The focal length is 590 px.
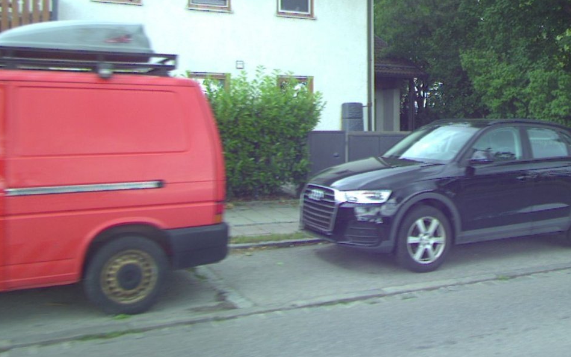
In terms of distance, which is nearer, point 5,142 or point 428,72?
point 5,142

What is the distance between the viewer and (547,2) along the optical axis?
17469mm

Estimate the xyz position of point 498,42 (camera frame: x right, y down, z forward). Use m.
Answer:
(6.90, -4.20, 18.34)

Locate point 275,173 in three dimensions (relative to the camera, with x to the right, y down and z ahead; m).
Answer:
(-0.17, -0.10, 10.97)

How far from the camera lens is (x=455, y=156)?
644 centimetres

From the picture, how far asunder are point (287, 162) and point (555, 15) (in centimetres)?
1365

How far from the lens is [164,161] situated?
501 cm

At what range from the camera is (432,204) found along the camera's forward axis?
6.36m

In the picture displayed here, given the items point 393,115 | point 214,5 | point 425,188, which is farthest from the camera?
point 393,115

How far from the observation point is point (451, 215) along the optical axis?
20.8 feet

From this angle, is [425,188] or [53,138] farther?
[425,188]

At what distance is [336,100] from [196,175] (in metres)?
11.4

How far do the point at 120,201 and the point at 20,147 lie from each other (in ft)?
2.69

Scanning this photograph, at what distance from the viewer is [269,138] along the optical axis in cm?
1071

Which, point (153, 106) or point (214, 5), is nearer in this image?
point (153, 106)

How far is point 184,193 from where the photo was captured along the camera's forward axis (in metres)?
5.06

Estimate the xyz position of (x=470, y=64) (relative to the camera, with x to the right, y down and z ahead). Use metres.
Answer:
(5.62, -3.29, 17.30)

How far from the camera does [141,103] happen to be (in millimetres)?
4977

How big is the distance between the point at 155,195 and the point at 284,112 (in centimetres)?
598

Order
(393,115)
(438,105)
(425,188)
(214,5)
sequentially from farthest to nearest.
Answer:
1. (393,115)
2. (438,105)
3. (214,5)
4. (425,188)

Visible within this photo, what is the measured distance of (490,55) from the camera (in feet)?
58.1

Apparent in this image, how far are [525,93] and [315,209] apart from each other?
12.5 metres

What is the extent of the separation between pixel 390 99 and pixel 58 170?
18964 millimetres
